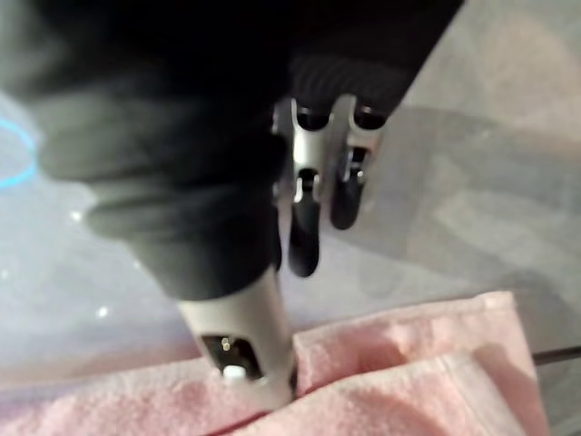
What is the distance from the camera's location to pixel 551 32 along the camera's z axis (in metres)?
0.118

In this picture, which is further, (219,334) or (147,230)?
(219,334)

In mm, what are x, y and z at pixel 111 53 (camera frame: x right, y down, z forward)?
(-24, -24, 37)

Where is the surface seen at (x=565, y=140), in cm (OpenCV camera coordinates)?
(14.8, -4.5, 14.0)

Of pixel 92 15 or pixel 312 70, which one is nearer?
pixel 92 15

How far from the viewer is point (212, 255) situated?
6.2 centimetres

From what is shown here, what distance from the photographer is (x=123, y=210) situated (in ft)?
0.173

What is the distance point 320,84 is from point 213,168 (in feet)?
0.147

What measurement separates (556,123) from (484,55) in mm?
58

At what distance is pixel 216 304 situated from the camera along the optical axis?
0.235 feet

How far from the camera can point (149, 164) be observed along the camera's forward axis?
0.154 ft

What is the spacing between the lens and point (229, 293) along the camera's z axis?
7.0 cm

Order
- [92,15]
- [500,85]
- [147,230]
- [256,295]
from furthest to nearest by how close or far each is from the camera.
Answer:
1. [500,85]
2. [256,295]
3. [147,230]
4. [92,15]

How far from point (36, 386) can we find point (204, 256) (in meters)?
0.160

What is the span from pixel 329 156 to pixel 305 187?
0.056ft

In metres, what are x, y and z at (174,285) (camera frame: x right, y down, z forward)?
(-0.026, 0.014, 0.066)

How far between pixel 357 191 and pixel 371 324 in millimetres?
85

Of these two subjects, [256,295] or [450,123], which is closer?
[256,295]

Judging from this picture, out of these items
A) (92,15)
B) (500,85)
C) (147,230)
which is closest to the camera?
(92,15)

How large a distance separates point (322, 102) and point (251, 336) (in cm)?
7.6

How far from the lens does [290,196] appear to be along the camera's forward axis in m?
0.125

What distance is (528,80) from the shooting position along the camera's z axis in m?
0.124

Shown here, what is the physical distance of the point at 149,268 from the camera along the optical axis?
0.064m
